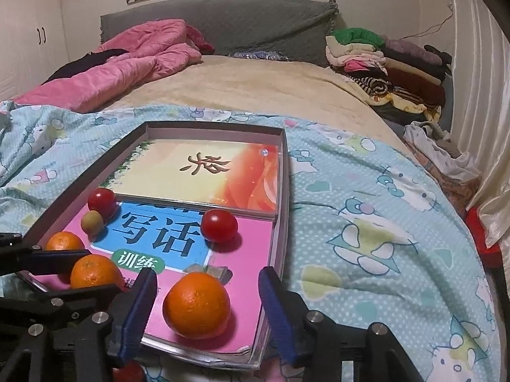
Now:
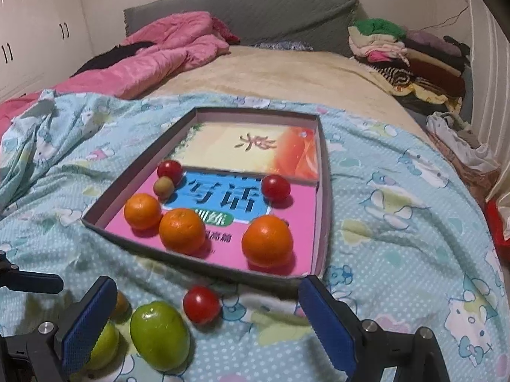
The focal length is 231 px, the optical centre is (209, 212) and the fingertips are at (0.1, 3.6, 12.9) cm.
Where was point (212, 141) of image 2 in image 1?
[158, 162]
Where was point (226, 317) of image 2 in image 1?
out of view
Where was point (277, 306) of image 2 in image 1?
out of view
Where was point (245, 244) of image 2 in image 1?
[166, 310]
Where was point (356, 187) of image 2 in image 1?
[325, 220]
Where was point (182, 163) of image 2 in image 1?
[117, 191]
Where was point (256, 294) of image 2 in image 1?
[181, 369]
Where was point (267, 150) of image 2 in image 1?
[217, 174]
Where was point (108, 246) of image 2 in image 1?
[28, 293]
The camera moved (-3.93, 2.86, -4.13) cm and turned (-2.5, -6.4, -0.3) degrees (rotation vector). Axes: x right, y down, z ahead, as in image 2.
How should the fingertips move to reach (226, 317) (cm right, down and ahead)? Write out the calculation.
Same point in image 1: out of view, so can't triangulate
Estimated depth ≈ 16.7 cm
Right of the camera ≈ 1.3 cm
Down from the camera ≈ 8.2 cm
From the fingertips = (right, down, depth) - fingertips = (1.3, 8.2, 16.7) - (0.1, 3.6, 12.9) = (1.2, 4.6, 3.8) cm
Between the fingers? no
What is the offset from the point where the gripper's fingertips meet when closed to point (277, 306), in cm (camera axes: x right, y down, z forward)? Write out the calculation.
Same point in image 1: out of view, so can't triangulate
Estimated depth ≈ 15.2 cm
Right of the camera ≈ 4.9 cm
Down from the camera ≈ 6.8 cm
From the fingertips = (right, down, depth) - fingertips = (4.9, 6.8, 15.2) - (0.1, 3.6, 12.9) = (4.8, 3.2, 2.3) cm
Between the fingers? no
